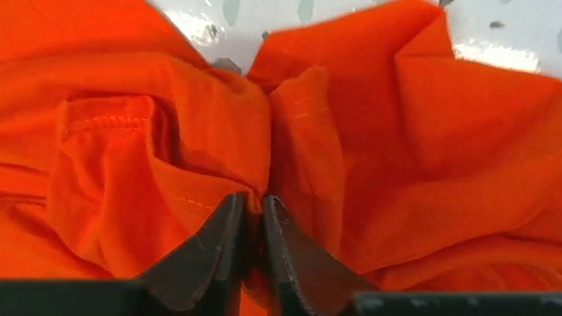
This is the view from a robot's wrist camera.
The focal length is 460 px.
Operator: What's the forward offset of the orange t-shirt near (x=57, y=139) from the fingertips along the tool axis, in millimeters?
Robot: Roughly 58mm.
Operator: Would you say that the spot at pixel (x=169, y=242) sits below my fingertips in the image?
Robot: Yes.
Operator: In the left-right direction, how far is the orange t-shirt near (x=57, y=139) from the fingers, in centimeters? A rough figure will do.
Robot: 9cm to the left, roughly.
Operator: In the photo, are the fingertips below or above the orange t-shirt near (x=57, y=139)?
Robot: The fingertips appear below the orange t-shirt near (x=57, y=139) in the photo.
